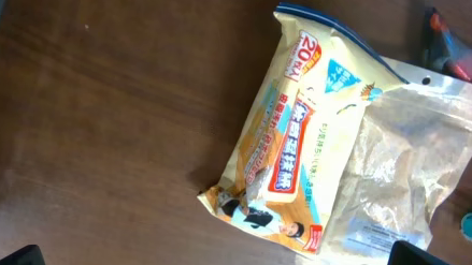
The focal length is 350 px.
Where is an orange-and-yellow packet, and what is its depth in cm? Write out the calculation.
Location: (272, 196)
Opposite edges: (259, 237), (347, 28)
Apparent size = sqrt((347 - 259)^2 + (237 - 28)^2) = 227 px
Physical size: about 19.4 cm
Distance from the camera = focal length * physical size / apparent size = 350 * 19.4 / 227 = 29.9 cm
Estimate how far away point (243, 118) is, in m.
0.340
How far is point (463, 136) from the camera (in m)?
0.349
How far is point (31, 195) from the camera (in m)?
0.318
